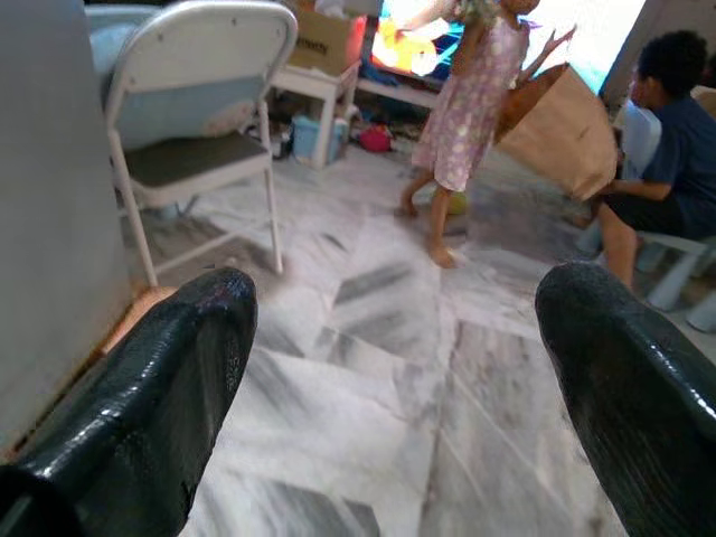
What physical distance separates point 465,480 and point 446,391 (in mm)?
231

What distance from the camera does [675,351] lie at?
6.6cm

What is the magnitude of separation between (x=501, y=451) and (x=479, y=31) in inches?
45.08

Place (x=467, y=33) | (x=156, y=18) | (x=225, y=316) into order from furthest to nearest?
1. (x=467, y=33)
2. (x=156, y=18)
3. (x=225, y=316)

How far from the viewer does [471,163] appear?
150.5 cm

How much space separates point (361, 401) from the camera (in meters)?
1.073

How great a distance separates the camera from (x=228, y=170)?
1061 millimetres

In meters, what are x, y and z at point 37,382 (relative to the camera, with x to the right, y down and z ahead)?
(-0.467, 0.171, 0.662)

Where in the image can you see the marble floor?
(380, 368)

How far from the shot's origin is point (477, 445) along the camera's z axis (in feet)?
3.394

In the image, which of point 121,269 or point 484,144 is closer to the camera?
point 121,269

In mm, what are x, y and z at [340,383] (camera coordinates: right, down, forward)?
(-39, 287, 1103)

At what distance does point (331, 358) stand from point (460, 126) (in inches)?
32.70

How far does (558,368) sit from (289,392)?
101.9cm

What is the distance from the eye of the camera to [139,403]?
58 millimetres

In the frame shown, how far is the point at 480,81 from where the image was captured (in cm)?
137.1

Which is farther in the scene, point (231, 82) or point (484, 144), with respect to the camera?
point (484, 144)

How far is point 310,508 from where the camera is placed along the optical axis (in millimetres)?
864
